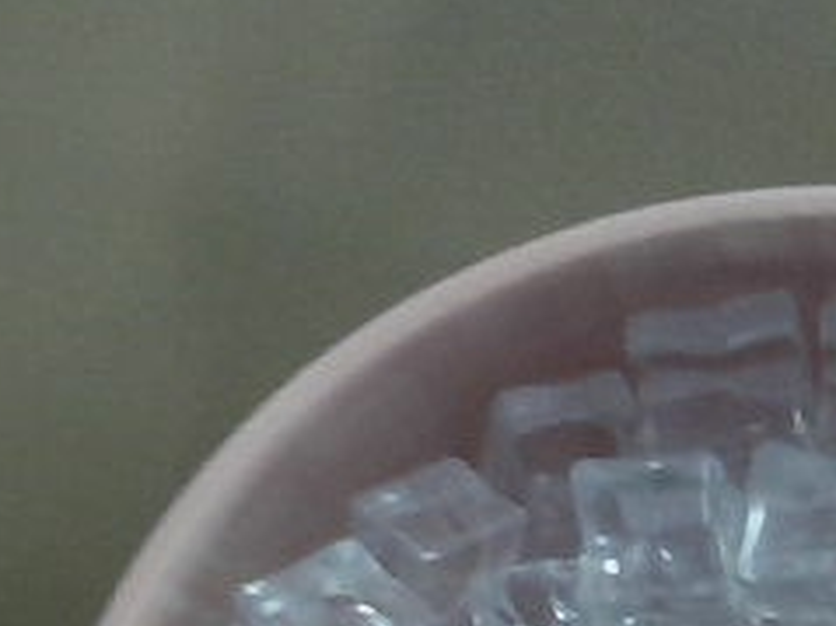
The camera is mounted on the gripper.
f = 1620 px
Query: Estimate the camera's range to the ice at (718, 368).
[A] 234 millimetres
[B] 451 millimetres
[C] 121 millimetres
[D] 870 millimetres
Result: [A] 234 millimetres
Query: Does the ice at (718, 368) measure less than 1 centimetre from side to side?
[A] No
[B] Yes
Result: [A] No
